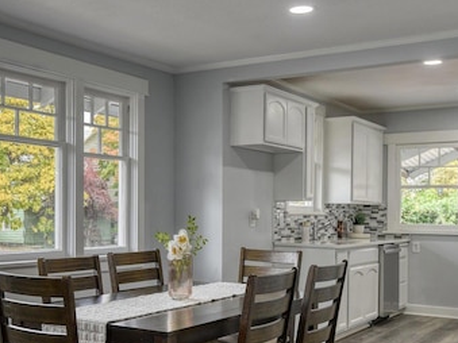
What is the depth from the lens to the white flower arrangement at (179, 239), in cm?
328.9
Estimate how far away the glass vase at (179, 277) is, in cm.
334.2
